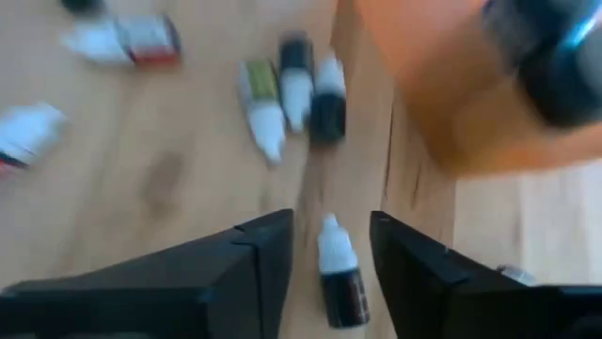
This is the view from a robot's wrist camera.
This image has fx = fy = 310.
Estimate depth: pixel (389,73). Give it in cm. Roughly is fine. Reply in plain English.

Pixel (389,73) sits about 19 cm away.

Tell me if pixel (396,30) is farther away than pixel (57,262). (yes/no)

yes

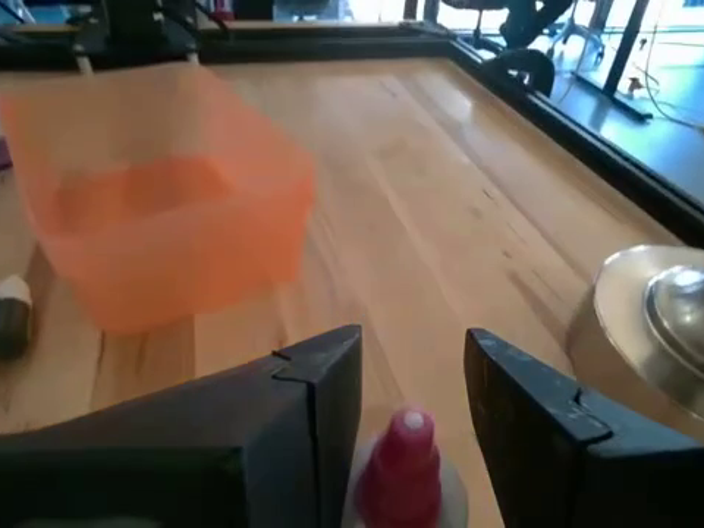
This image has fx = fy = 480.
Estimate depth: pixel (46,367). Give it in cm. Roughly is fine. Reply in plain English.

Pixel (46,367) sits about 22 cm away.

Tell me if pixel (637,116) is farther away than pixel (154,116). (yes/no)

yes

